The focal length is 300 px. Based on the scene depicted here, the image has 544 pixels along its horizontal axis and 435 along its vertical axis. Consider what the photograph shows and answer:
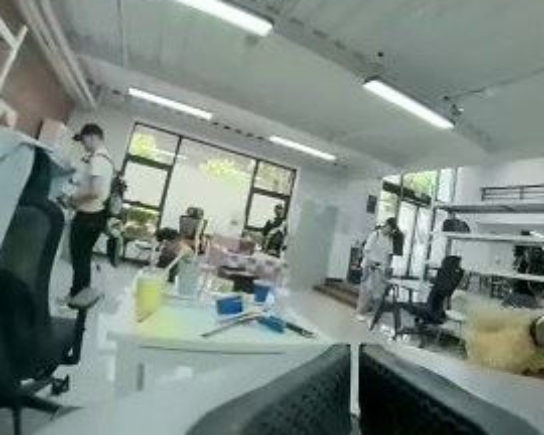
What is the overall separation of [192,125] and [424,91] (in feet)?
12.72

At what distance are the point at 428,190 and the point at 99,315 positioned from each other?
4.74 metres

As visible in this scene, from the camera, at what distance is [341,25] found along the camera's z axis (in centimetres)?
231.0

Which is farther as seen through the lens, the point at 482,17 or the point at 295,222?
the point at 295,222

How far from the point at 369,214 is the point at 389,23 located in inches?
134.53

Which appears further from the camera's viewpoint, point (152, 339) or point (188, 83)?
point (188, 83)

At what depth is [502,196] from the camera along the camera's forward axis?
403.1 centimetres

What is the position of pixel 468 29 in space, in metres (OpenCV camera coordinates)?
(1.491, -1.521, 1.801)

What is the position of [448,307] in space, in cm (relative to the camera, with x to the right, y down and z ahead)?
(199.6, 109.7, 307.2)

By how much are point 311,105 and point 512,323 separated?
4.25 metres

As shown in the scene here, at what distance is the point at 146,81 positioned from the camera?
4.22 metres

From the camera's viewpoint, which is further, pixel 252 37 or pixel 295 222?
pixel 295 222

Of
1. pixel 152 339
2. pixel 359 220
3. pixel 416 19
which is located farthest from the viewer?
pixel 359 220

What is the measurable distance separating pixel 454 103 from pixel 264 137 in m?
3.44

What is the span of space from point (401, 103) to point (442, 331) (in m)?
2.66

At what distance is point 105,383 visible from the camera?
173.5cm

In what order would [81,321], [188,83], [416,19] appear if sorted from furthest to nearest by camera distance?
[188,83]
[416,19]
[81,321]

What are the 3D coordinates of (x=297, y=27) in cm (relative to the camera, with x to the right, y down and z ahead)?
(15.8, -170.5, 244.0)

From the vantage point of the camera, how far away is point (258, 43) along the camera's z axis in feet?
9.55

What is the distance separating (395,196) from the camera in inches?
186.57

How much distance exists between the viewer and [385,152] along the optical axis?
4.59 meters

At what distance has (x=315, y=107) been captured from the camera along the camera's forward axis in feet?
13.51

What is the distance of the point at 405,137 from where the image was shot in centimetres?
417.5
